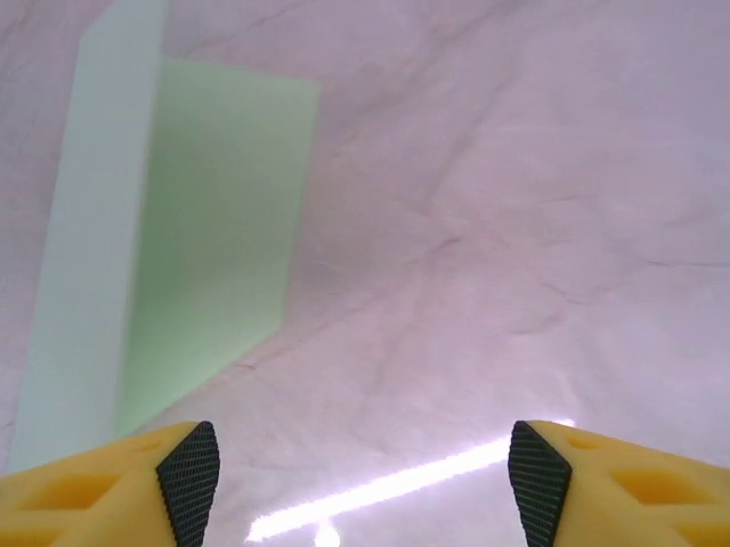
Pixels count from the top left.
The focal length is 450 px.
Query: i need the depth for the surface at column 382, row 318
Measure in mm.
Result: 181mm
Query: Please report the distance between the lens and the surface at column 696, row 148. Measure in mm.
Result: 187mm
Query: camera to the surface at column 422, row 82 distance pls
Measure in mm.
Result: 180mm
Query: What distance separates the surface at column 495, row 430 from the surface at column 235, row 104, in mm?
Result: 169mm
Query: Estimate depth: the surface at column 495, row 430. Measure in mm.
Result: 185mm
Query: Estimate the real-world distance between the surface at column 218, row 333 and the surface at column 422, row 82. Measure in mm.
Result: 130mm
